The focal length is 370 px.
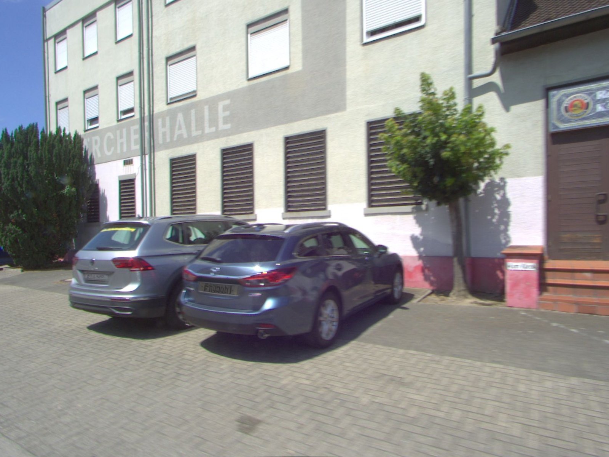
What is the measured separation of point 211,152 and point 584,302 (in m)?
10.1

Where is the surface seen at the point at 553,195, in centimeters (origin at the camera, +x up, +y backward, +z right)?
(60, -724, 474)

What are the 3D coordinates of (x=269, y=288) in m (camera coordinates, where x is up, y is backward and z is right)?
(-0.60, -3.88, -0.37)

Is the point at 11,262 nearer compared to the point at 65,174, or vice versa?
the point at 65,174

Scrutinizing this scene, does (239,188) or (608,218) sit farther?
(239,188)

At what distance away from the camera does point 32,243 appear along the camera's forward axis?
1347cm

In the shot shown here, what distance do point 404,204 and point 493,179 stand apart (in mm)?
2038

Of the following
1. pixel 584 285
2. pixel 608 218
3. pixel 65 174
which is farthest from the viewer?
pixel 65 174

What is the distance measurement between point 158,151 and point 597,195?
12.5 m

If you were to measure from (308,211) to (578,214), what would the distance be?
5.87 m

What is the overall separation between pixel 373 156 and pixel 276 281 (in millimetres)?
6054

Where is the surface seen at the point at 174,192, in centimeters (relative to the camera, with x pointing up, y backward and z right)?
(121, -1294, -454)

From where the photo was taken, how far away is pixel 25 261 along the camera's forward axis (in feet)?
44.8

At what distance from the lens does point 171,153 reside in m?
12.9

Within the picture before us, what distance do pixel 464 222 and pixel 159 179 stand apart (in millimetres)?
10301

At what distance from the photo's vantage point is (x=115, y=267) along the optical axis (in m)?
4.98

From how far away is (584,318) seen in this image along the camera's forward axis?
5.49 m

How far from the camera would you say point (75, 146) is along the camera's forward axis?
15.0m

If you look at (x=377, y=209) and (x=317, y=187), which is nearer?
(x=377, y=209)

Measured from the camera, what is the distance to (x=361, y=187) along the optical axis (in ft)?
30.1

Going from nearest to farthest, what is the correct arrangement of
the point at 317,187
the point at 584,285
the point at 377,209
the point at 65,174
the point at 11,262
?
the point at 584,285
the point at 377,209
the point at 317,187
the point at 65,174
the point at 11,262

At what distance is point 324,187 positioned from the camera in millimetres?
9763

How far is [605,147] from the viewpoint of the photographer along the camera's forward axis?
22.4 feet
